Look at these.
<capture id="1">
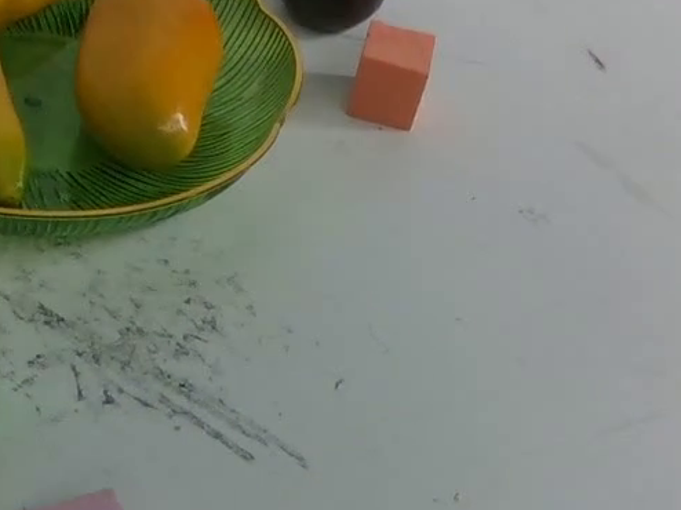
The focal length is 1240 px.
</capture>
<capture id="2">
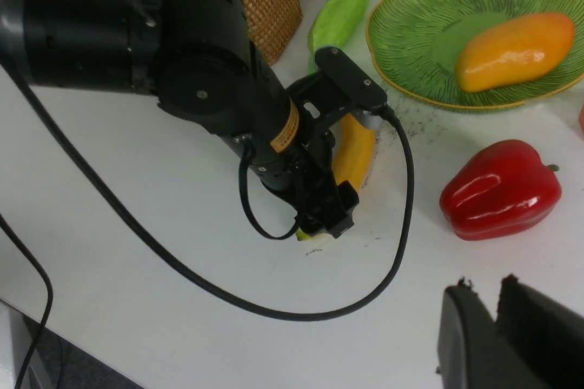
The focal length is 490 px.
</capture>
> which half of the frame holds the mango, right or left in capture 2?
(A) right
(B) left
(A)
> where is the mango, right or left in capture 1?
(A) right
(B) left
(B)
